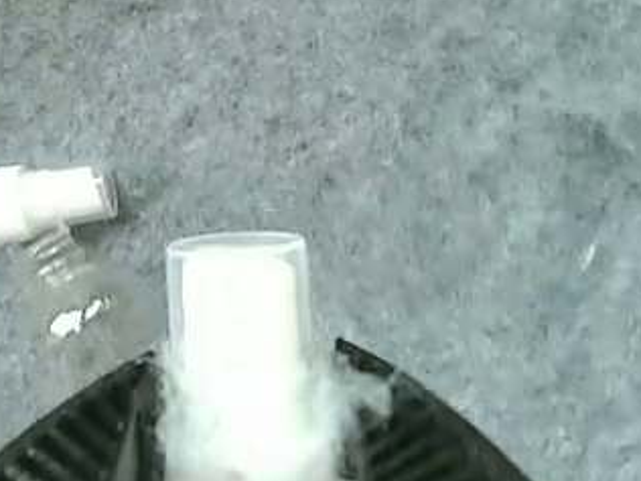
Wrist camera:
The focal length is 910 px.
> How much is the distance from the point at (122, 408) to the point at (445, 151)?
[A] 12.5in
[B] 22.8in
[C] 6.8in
[C]
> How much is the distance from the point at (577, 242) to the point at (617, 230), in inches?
0.5in
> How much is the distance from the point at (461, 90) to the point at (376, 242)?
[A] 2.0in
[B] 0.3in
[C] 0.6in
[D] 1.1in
[A]
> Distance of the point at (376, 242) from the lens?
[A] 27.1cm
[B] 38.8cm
[A]
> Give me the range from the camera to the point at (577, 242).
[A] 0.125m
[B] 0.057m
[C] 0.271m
[C]
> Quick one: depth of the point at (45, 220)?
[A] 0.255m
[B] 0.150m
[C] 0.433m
[A]
